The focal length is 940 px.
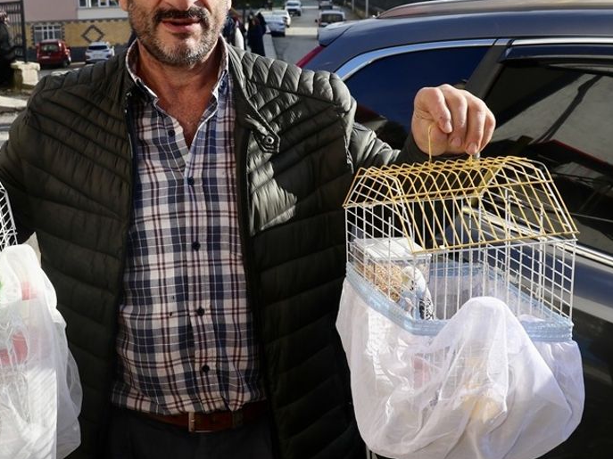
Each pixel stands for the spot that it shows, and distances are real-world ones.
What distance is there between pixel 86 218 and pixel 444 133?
0.81 meters

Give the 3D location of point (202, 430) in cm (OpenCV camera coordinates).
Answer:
(-24, 46, 212)

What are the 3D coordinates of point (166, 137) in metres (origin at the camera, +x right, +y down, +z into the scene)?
(-0.31, -0.21, 2.09)

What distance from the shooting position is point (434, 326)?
1.70 metres

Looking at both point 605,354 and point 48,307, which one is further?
point 605,354

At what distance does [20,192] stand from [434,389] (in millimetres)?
1144

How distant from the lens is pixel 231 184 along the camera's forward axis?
205 cm

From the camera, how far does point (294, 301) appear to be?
6.76 feet

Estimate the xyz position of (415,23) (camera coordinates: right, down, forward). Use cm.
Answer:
(37, -71, 326)

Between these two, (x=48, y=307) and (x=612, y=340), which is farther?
(x=612, y=340)

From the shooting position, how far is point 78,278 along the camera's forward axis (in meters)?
2.08

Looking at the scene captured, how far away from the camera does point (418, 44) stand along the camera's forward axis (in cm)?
319

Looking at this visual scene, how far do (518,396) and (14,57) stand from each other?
2204 cm

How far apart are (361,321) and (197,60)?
66 cm

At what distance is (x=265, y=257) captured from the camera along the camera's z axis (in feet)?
6.63

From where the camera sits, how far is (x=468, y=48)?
3029mm

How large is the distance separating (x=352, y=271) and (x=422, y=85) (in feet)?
4.70

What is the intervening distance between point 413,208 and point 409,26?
1486mm

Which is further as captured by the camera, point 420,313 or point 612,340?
point 612,340

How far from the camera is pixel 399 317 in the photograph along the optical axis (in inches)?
68.0

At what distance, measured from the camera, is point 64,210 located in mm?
2123

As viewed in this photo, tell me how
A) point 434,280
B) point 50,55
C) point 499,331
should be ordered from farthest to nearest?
point 50,55 > point 434,280 > point 499,331

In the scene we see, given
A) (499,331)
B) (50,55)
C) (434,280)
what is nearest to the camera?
(499,331)
